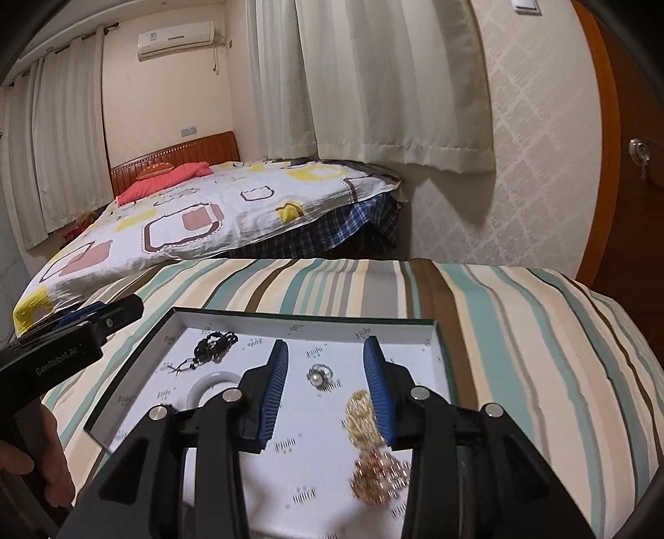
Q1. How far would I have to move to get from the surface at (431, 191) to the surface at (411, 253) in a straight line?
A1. approx. 29.7 cm

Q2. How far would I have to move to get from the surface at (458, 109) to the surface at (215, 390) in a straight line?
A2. approx. 79.9 cm

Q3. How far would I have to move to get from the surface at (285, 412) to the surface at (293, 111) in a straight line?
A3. approx. 133.0 cm

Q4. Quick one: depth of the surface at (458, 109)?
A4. approx. 49.7 cm

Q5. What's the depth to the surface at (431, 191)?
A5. approx. 81.2 cm

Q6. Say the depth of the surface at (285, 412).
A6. approx. 20.6 cm

